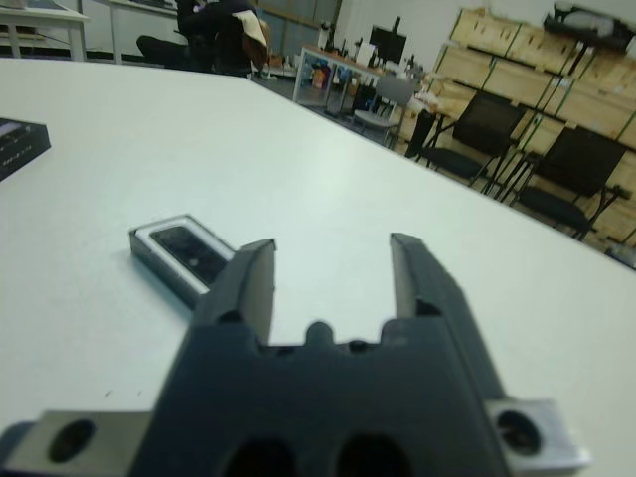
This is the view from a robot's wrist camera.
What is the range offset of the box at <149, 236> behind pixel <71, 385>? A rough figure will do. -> ~70 millimeters
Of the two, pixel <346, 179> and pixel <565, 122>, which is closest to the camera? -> pixel <346, 179>
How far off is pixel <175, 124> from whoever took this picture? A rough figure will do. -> ~454 millimeters
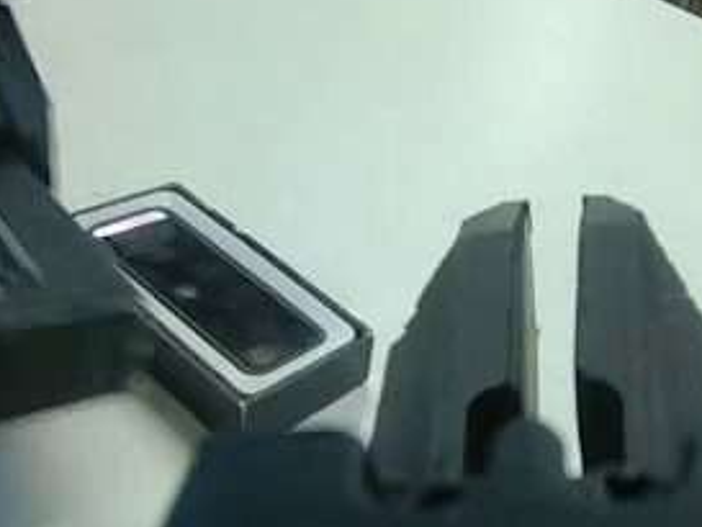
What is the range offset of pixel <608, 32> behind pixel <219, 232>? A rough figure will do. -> ~276 millimeters
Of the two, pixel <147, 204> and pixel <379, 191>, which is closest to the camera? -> pixel <147, 204>
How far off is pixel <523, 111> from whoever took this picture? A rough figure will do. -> ~434 millimeters
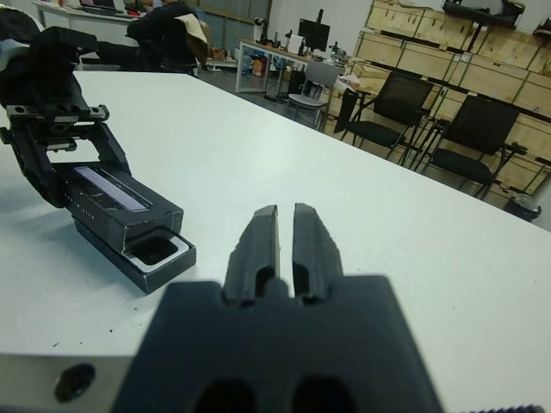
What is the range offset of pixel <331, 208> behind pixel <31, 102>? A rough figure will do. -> ~172 millimeters
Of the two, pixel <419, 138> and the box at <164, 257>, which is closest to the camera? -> the box at <164, 257>
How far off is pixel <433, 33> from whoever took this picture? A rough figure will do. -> ~2146 millimeters
